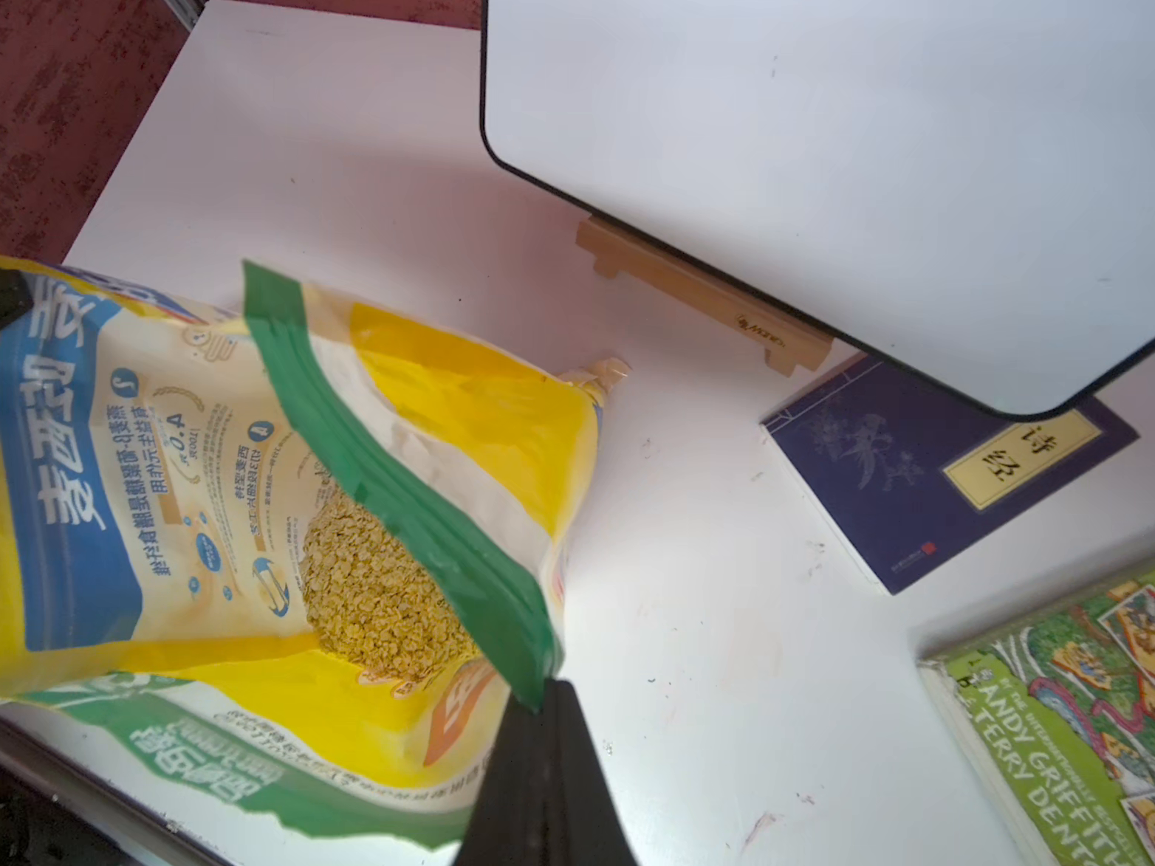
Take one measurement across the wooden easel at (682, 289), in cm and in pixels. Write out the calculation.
True span ≈ 18.9 cm
Endpoints: (576, 235), (821, 362)
Span in the image = sqrt((821 - 576)^2 + (362 - 235)^2) = 276 px
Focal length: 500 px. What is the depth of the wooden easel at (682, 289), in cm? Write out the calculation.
Depth = focal length * true span / span in the image = 500 * 18.9 / 276 = 34.2 cm
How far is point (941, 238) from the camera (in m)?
0.265
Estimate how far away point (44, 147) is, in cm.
53.2
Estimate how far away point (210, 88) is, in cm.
55.0
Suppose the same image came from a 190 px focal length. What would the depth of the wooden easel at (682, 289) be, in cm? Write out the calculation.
Depth = focal length * true span / span in the image = 190 * 18.9 / 276 = 13.0 cm
